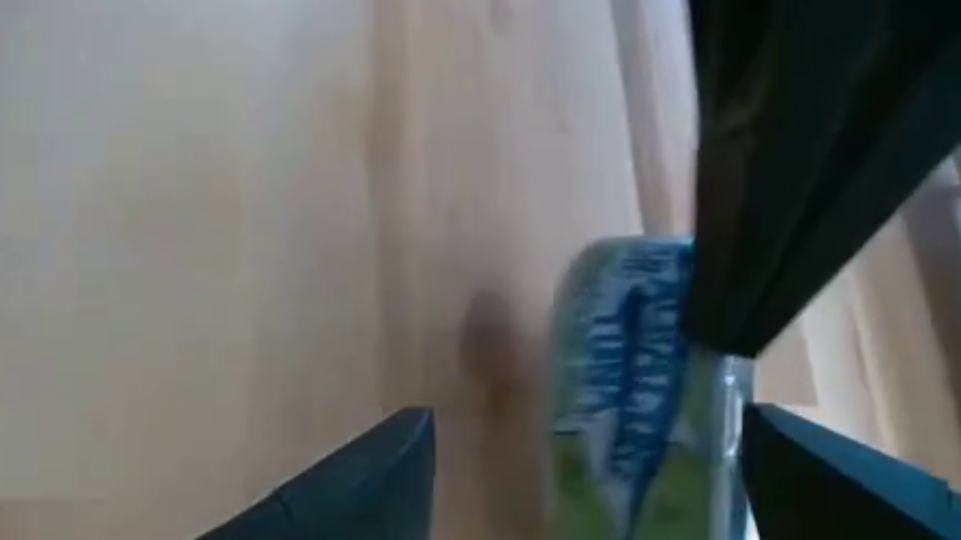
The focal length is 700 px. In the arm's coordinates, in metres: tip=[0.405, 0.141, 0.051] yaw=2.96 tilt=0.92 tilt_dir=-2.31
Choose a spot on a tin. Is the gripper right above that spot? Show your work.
Tin: at (648, 431)
Where the gripper would land: (420, 482)
Error right in the image ≈ 0.013 m
Error up in the image ≈ 0.002 m
Image right, in the arm's axes = (cos(yaw), sin(yaw)) = (cos(2.96), sin(2.96)) = (-0.984, 0.181)
Image up, in the arm's axes = (-sin(yaw), cos(yaw)) = (-0.181, -0.984)
Move = error right · image right + error up · image up = 0.013 · (-0.984, 0.181) + 0.002 · (-0.181, -0.984) = (-0.013, 0.000) m
Goal = tip + move = (0.405, 0.141) + (-0.013, 0.000) = (0.392, 0.141) m
Length of the move = √((-0.013)² + 0.000²) = 0.013 m
Lined up (within 0.02 m)? 0.013 < 0.02, so yes
